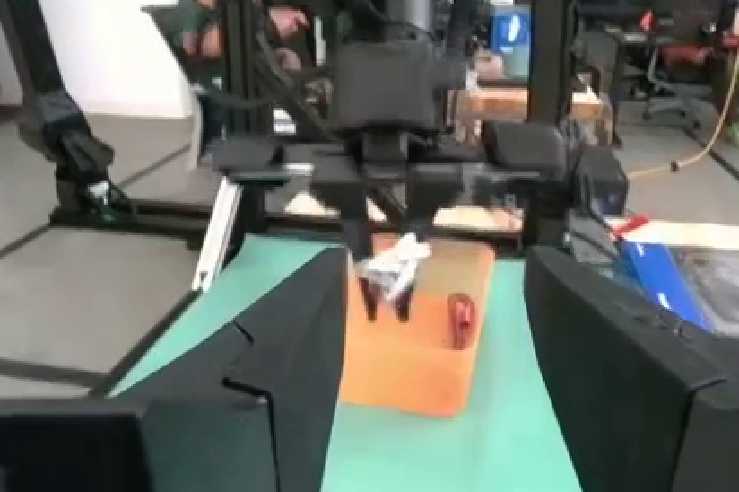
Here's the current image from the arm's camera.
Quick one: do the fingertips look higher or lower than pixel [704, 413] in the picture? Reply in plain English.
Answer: In the picture, the fingertips appear higher than pixel [704, 413].
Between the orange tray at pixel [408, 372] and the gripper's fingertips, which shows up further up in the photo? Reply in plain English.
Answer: In the photo, the gripper's fingertips appear further up.
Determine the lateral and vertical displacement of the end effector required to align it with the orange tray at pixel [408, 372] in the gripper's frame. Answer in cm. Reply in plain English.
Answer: It's 0.2cm left and 23.3cm down.
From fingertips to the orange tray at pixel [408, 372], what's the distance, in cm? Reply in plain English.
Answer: approx 35.1cm
